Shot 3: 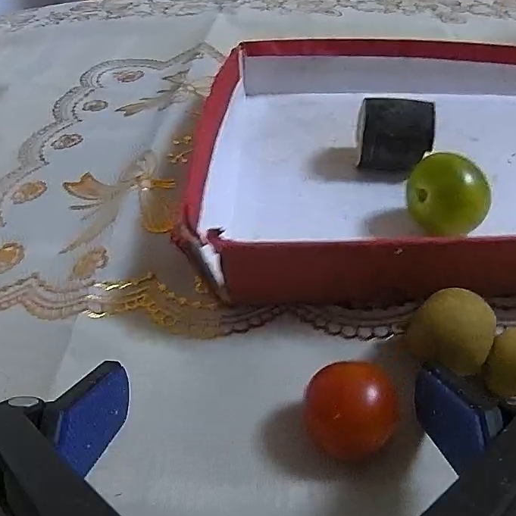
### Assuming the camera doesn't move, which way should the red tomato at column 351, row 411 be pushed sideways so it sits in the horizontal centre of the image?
left

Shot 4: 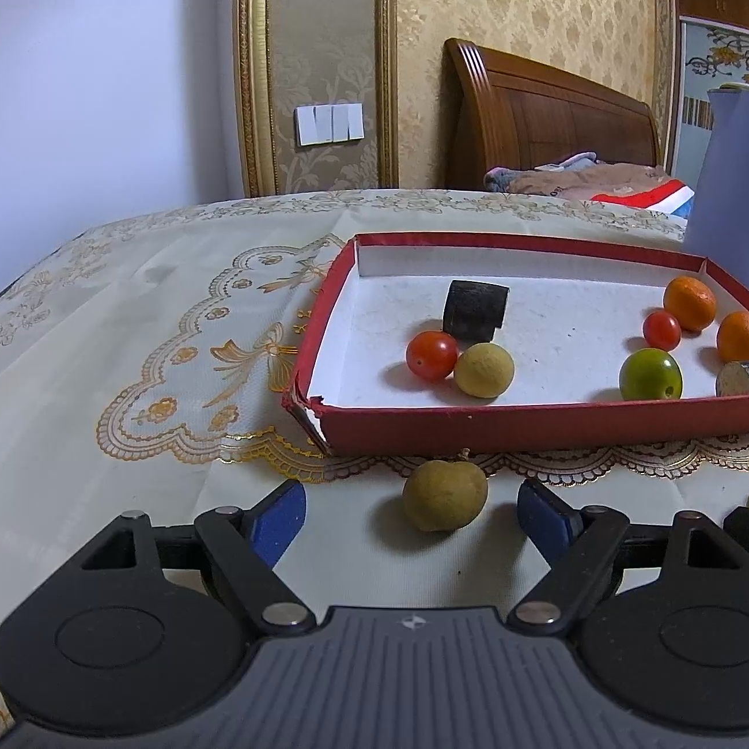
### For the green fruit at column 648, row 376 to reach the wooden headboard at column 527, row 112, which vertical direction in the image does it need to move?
up

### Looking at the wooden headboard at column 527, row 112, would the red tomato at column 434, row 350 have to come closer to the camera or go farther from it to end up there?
farther

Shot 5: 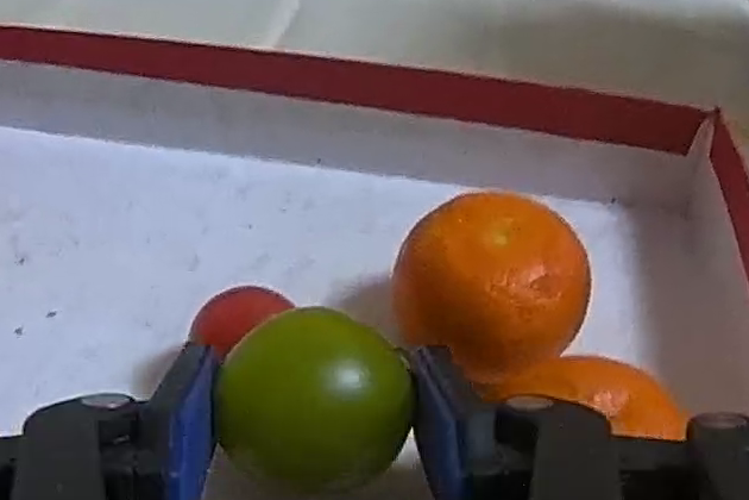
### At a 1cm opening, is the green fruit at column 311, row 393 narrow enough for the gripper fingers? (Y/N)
N

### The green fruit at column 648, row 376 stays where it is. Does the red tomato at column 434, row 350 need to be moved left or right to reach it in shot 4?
right

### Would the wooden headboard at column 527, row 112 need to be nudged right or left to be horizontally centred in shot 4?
left

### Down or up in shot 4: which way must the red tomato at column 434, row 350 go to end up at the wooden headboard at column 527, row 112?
up

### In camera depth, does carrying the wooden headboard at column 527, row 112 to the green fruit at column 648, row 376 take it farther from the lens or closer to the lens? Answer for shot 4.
closer

